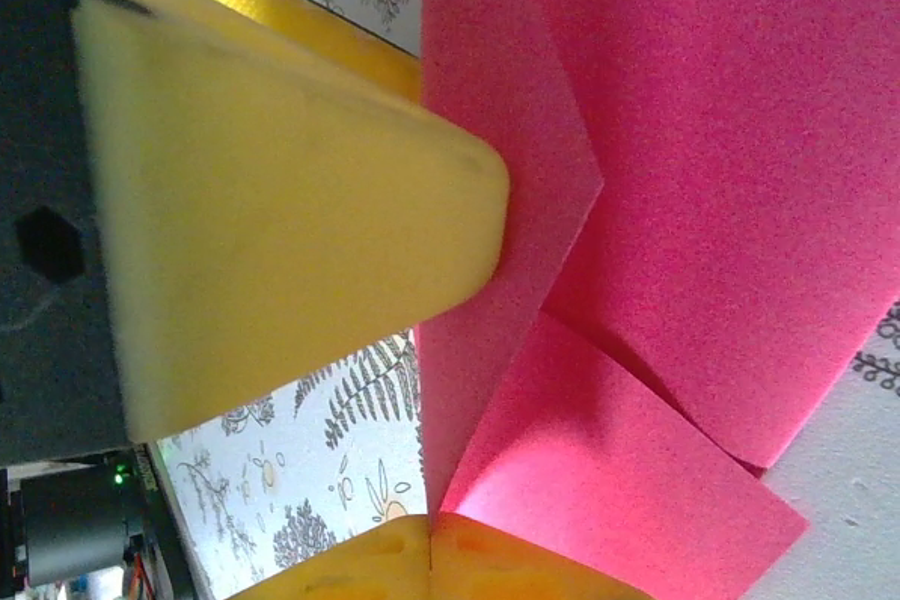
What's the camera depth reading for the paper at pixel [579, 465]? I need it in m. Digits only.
0.095
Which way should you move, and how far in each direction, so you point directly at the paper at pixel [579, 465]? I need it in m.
0.024 right, then 0.011 up
